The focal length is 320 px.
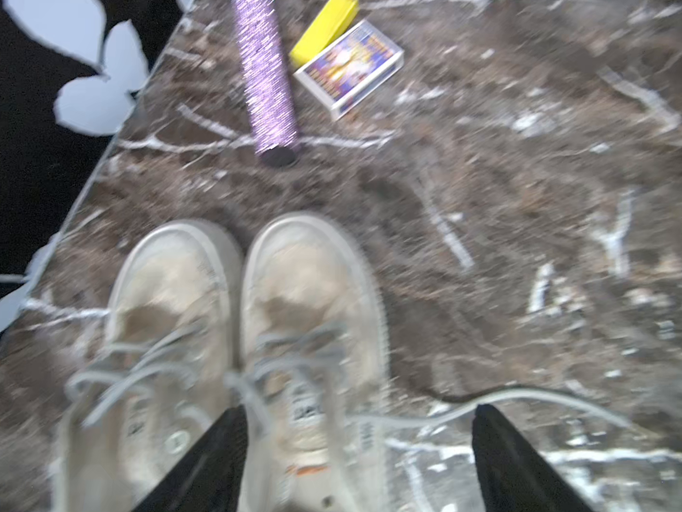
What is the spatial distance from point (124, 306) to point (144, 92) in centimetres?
24.1

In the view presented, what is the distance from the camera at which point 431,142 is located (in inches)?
11.47

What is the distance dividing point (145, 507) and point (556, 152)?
333 millimetres

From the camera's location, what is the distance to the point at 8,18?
281mm

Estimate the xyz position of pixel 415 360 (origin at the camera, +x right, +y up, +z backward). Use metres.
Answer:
(0.057, -0.072, -0.244)

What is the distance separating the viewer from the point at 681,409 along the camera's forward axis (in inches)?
8.41

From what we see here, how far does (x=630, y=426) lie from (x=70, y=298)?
444 millimetres

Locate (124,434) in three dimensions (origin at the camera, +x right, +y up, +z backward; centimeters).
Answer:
(-10.9, -8.4, -17.3)

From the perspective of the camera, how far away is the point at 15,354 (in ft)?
0.942

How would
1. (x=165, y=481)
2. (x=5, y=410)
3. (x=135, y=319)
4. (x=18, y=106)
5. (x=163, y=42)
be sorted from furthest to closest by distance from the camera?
(x=163, y=42)
(x=18, y=106)
(x=5, y=410)
(x=135, y=319)
(x=165, y=481)

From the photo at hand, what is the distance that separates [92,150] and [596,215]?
0.512 m

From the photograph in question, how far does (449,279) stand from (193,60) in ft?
1.138

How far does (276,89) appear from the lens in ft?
0.950

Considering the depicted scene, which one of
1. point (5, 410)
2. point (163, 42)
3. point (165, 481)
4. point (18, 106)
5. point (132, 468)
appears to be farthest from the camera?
point (163, 42)

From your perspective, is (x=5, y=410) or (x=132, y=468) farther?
(x=5, y=410)

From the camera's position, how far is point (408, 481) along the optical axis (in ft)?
0.738

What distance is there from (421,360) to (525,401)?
0.075 metres

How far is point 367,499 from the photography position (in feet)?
0.569

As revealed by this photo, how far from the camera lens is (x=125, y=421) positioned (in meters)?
0.176

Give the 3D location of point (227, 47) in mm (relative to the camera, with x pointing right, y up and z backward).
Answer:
(-126, 218, -353)

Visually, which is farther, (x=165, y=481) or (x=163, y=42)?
(x=163, y=42)

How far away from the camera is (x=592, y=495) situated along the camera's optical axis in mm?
209

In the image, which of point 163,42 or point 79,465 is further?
point 163,42
